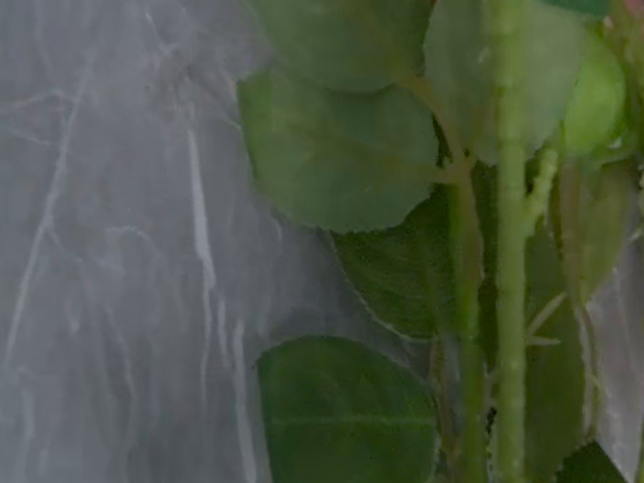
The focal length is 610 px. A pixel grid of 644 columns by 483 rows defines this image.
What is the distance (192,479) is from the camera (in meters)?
0.129

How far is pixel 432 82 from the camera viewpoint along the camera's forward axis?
11.9cm

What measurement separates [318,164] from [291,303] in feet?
0.101

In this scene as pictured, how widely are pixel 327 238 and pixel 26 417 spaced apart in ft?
0.225

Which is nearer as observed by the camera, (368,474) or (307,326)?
(368,474)

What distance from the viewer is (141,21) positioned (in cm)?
13.5

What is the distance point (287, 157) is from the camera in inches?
5.03

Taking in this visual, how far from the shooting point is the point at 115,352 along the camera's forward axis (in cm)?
12.7

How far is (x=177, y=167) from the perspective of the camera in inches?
5.27

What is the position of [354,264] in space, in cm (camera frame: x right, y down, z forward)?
(0.8, 0.5, 13.2)

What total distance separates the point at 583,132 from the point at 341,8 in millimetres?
56

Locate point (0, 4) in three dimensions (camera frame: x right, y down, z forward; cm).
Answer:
(-6.2, -4.4, 12.7)

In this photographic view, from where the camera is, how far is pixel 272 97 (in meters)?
0.126

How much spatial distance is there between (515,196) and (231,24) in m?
0.074

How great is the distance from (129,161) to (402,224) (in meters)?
0.058

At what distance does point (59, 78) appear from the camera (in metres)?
0.129

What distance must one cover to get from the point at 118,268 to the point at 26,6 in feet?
0.171

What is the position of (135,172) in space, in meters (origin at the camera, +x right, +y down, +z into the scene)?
(-0.038, -0.013, 0.131)

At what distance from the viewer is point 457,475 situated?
4.91 inches
